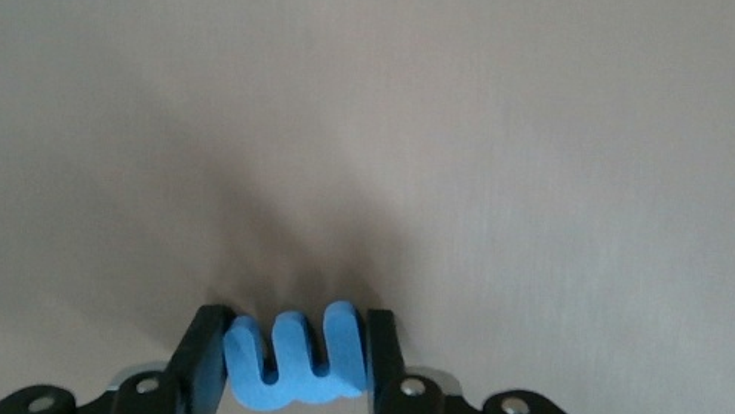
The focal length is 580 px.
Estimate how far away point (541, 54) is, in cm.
15.2
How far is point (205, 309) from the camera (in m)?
0.157
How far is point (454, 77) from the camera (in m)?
0.152
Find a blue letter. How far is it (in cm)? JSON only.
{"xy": [294, 364], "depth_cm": 14.8}
